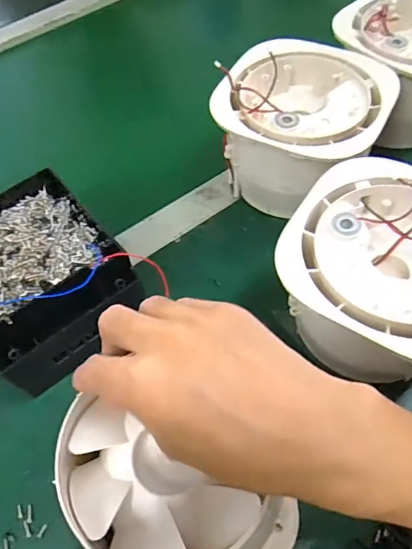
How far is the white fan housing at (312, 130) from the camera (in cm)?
41.1
